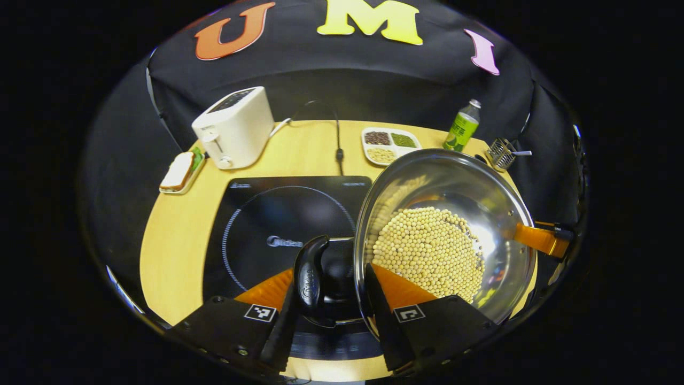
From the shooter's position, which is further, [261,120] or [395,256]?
[261,120]

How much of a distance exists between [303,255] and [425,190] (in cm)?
17.6

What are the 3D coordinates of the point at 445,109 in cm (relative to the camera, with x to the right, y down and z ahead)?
(42.7, -39.2, 51.6)

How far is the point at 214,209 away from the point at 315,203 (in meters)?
0.238

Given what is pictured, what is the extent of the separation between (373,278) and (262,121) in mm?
463

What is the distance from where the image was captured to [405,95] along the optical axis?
19.51 inches

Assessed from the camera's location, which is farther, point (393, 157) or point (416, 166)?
point (393, 157)

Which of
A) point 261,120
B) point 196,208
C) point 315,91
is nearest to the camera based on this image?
point 196,208

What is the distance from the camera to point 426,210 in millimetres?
213

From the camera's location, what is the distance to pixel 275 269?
19.9 cm

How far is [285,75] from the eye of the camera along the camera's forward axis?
412 mm

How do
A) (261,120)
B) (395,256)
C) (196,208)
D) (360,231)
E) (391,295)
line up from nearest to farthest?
(391,295), (360,231), (395,256), (196,208), (261,120)

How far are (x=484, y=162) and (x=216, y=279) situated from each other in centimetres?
79.3

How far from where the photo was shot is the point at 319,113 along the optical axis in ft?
1.828

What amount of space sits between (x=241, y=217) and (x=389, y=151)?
1.216 ft

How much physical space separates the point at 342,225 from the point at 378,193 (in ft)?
0.387

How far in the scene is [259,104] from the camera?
13.57 inches

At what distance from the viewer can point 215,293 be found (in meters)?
0.160

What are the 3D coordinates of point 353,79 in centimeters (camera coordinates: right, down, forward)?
(4.4, -43.7, 44.7)

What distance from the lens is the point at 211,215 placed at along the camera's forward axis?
29.0 centimetres

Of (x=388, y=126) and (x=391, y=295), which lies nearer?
(x=391, y=295)

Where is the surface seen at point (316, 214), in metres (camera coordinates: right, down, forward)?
(-0.036, 0.033, 0.255)

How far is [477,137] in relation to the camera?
53.8 centimetres
